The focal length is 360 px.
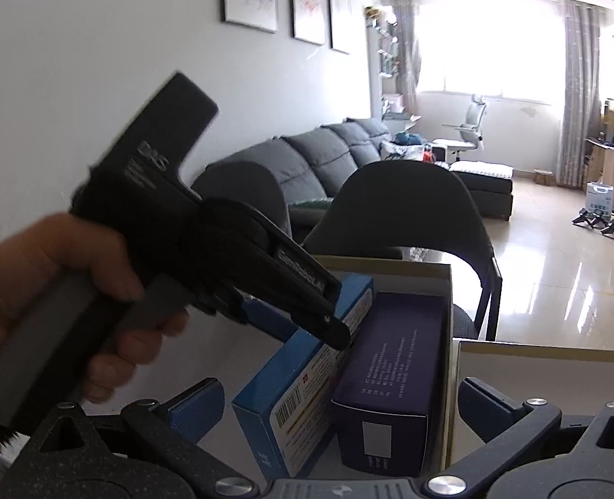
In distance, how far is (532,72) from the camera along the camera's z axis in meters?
3.357

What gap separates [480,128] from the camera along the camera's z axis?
3881 mm

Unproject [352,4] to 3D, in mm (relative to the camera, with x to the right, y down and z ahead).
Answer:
(355, -2297, 2815)

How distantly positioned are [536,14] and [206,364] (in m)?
4.835

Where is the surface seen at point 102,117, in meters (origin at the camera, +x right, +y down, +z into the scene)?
(-0.625, -0.418, 0.936)

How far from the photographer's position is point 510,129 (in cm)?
375.9

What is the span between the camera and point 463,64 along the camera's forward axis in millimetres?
3721

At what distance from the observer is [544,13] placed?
2957 mm

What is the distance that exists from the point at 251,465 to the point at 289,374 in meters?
0.115

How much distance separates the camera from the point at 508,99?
363.5 centimetres

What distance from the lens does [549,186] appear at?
3665 millimetres

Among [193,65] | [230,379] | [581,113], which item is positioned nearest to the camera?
[230,379]

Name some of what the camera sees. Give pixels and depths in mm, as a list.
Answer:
- blue box (289, 386): 209 mm
- shallow cardboard lid (556, 353): 279 mm
- purple box (401, 347): 258 mm

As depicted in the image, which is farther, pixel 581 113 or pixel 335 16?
pixel 581 113

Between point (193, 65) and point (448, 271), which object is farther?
point (193, 65)

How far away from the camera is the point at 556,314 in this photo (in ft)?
5.060

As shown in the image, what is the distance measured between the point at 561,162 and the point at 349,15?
295.2 centimetres

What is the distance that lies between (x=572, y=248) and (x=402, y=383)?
2.706m
